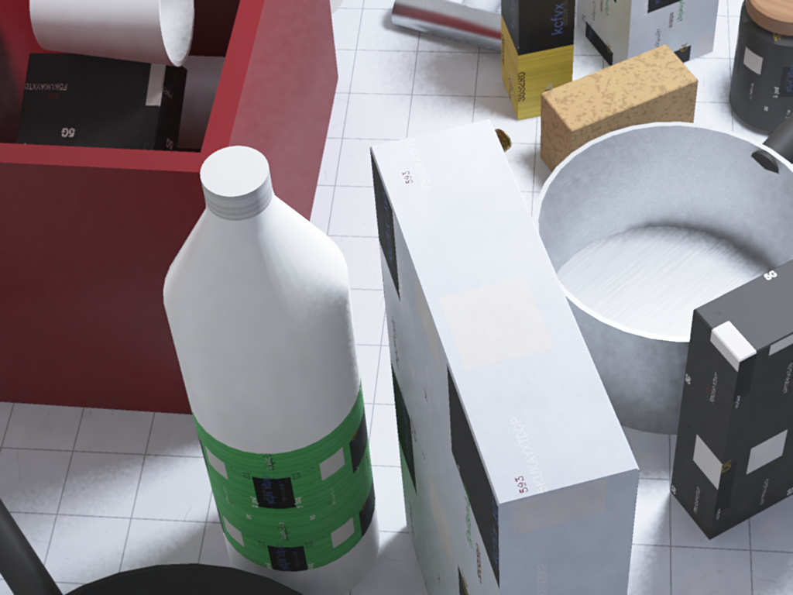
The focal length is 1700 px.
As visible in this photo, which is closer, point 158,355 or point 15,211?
point 15,211

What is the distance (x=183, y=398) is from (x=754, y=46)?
435 mm

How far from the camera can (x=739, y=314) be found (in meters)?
0.855

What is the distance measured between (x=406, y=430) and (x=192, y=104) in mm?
361

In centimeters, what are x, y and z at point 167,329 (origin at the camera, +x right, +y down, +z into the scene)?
(-13.2, 1.8, 98.0)

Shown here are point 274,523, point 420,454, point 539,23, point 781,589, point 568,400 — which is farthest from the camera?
point 539,23

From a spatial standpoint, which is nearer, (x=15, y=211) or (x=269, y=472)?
(x=269, y=472)

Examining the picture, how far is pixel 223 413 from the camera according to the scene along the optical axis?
2.686 feet

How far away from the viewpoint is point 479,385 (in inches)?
25.95

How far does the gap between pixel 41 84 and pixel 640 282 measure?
0.396m

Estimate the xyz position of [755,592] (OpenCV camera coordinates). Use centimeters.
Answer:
(20.0, 16.4, 94.8)

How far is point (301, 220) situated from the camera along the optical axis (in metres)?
0.786

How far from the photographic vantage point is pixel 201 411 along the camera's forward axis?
0.834 m

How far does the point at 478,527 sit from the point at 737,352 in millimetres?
214

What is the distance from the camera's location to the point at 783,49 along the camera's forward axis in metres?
1.102

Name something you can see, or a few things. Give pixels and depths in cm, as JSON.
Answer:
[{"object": "bottle", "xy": [274, 382], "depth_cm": 79.3}]

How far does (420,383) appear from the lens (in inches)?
30.17

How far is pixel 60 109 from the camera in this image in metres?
1.043
